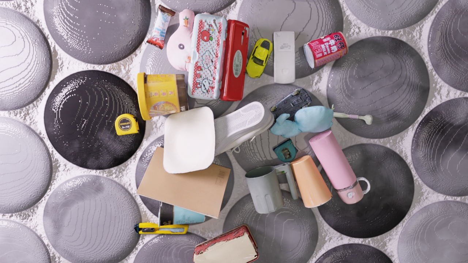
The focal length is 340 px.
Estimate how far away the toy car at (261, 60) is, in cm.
86.7
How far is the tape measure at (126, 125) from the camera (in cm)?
88.9
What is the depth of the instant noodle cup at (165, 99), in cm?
84.1
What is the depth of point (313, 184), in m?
0.851
